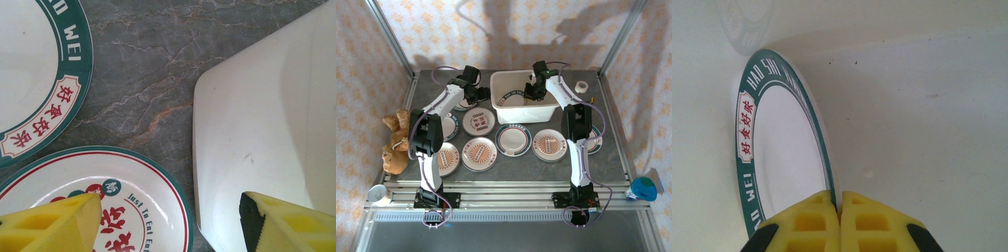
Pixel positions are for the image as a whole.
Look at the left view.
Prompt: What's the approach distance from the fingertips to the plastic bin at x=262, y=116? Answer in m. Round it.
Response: 0.05 m

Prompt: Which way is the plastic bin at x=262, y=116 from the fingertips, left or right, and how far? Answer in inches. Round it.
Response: 2 in to the right

